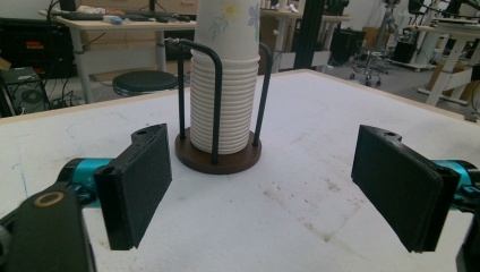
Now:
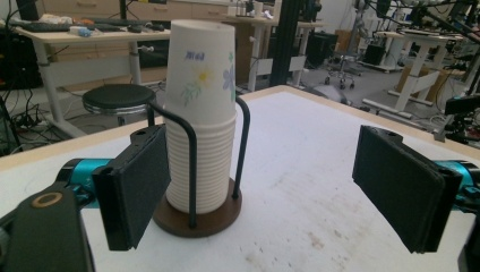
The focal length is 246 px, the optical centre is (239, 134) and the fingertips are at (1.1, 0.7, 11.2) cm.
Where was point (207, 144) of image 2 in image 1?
[232, 80]
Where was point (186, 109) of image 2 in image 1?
[213, 42]
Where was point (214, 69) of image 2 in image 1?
[241, 4]
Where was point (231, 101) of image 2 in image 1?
[255, 40]
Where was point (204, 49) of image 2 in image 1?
out of view
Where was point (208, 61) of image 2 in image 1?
out of view
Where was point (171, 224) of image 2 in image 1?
[194, 160]
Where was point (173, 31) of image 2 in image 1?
out of view
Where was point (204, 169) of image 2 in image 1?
[227, 106]
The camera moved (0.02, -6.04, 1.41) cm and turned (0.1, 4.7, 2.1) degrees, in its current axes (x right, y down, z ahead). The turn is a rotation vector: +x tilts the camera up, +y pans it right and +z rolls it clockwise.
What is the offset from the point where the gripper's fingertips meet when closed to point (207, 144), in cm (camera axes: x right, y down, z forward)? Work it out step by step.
Match in image 1: (232, 80)
Lens distortion: small
Without the rotation = (232, 80) rotated by (-0.1, -4.7, -2.1) degrees = (210, 81)
Shift in y = 81 − 144 = -63 px
Pixels from centre = 81 − 134 = -53 px
Depth = (focal length × move down − pixels from centre × move ahead) ÷ shift = (246 × (-6.04) − (-53) × 1.41) ÷ (-63) = (-1485.84 − (-74.73)) ÷ (-63) = -1411.11 ÷ (-63) = 22.4 cm
Right of the camera = (x − centre x) × depth ÷ focal length = (207 − 239) × 22.4 ÷ 246 = -2.9 cm
Down from the camera = (y − centre y) × depth ÷ focal length = (144 − 134) × 22.4 ÷ 246 = 0.9 cm
From the fingertips = (right, down, depth) − fingertips = (-2.9, 0.9, 22.4) − (1.1, 0.7, 11.2) = (-4.0, 0.2, 11.2) cm
Between the fingers? no
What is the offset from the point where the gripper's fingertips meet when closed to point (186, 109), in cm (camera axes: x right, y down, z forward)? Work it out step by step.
Match in image 1: (213, 42)
Lens distortion: small
Without the rotation = (213, 42) rotated by (-0.1, -4.7, -2.1) degrees = (189, 43)
Shift in y = 43 − 109 = -66 px
Pixels from centre = 43 − 134 = -91 px
Depth = (focal length × move down − pixels from centre × move ahead) ÷ shift = (246 × (-6.04) − (-91) × 1.41) ÷ (-66) = (-1485.84 − (-128.31)) ÷ (-66) = -1357.53 ÷ (-66) = 20.6 cm
Right of the camera = (x − centre x) × depth ÷ focal length = (186 − 239) × 20.6 ÷ 246 = -4.4 cm
Down from the camera = (y − centre y) × depth ÷ focal length = (109 − 134) × 20.6 ÷ 246 = -2.1 cm
From the fingertips = (right, down, depth) − fingertips = (-4.4, -2.1, 20.6) − (1.1, 0.7, 11.2) = (-5.5, -2.8, 9.4) cm
Between the fingers? no
